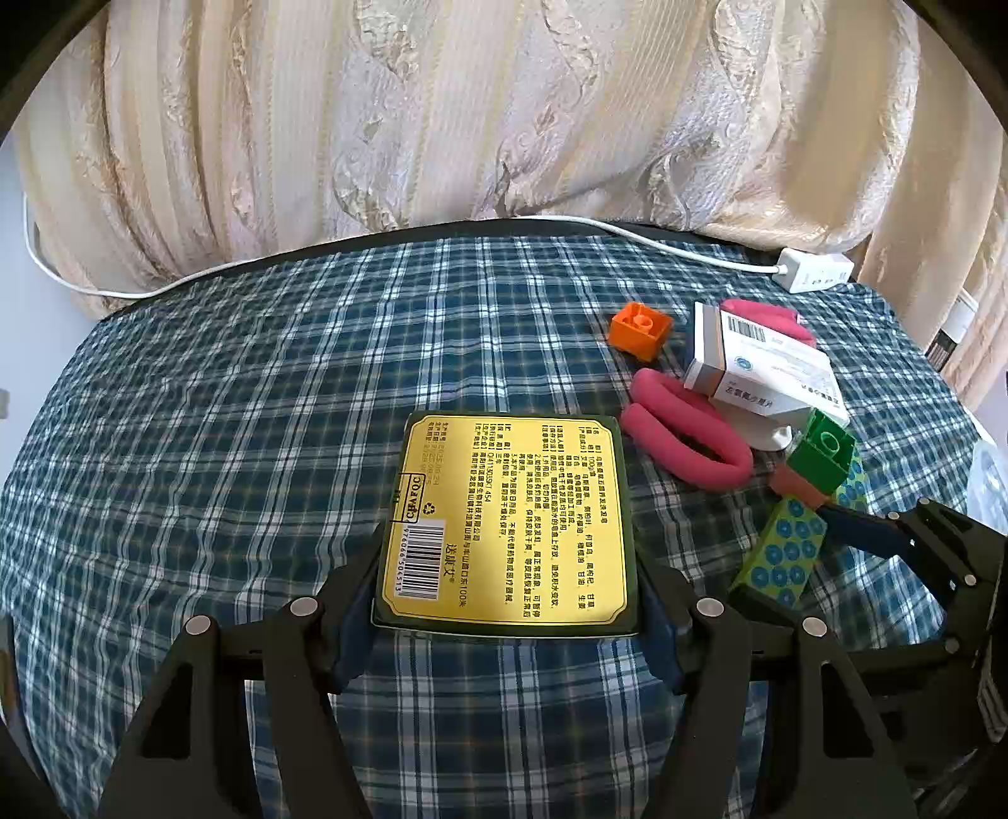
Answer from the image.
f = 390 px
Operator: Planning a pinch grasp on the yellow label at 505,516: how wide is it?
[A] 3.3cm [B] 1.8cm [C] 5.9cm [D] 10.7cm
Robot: C
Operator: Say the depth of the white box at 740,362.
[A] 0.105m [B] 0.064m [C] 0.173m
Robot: C
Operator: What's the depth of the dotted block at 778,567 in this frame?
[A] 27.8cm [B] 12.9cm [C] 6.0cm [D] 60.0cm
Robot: B
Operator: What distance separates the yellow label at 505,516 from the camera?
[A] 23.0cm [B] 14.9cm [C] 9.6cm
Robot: C
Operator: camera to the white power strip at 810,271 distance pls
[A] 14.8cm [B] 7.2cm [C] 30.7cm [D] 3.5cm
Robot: C
